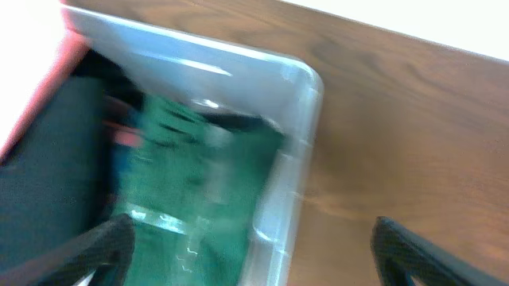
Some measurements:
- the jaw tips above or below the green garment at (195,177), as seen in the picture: below
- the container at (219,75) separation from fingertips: 25.9 centimetres
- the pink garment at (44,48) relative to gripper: left: 18.7 centimetres / up: 5.2 centimetres / forward: 17.0 centimetres
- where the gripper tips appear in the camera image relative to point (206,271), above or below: above
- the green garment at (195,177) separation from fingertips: 12.1 centimetres
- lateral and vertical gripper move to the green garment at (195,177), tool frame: left: 4.6 centimetres / down: 4.1 centimetres
